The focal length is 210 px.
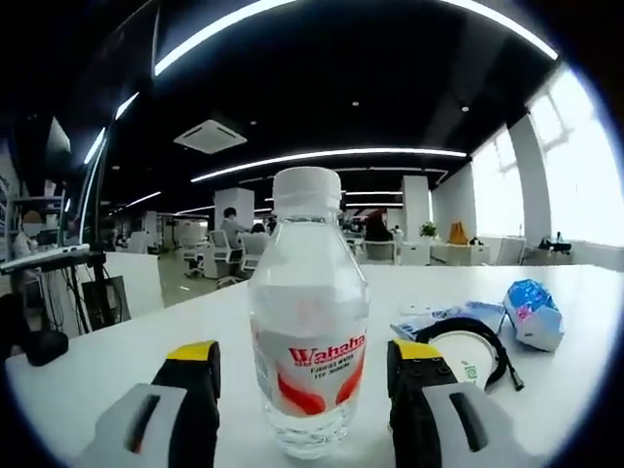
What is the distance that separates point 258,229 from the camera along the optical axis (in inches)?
148.78

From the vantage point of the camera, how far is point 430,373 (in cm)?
6.5

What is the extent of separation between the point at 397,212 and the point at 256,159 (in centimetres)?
385.1

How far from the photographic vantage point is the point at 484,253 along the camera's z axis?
232.9cm

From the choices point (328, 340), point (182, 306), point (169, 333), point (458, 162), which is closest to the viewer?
point (328, 340)

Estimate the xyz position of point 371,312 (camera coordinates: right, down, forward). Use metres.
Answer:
(0.119, 0.121, 0.372)

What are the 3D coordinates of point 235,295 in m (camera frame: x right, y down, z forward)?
(-0.186, 0.118, 0.491)

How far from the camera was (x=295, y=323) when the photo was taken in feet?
0.301

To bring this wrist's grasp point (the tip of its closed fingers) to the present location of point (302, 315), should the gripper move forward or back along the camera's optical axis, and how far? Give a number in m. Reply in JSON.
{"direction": "back", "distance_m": 0.032}

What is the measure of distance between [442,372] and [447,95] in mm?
3695

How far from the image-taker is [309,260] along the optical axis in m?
0.101

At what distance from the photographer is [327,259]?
0.335 feet

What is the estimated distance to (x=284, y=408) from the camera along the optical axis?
9.3cm

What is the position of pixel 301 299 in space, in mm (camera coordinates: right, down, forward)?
(-4, 23, 94)

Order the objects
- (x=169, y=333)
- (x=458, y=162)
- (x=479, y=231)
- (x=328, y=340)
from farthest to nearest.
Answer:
(x=458, y=162)
(x=479, y=231)
(x=169, y=333)
(x=328, y=340)

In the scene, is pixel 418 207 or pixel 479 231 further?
pixel 418 207

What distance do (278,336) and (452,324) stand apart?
0.248 meters

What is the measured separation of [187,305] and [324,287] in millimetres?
417

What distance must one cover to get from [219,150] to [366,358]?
4885 millimetres

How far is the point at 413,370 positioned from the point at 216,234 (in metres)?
4.115

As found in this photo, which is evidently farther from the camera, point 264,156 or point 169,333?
point 264,156

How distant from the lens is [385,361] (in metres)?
0.208

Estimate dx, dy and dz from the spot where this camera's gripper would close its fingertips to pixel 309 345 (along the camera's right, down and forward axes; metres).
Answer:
(0.003, -0.006, -0.035)

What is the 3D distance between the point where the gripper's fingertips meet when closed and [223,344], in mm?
190

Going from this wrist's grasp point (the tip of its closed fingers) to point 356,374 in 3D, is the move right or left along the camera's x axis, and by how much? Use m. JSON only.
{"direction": "right", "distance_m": 0.029}

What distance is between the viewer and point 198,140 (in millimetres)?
3389
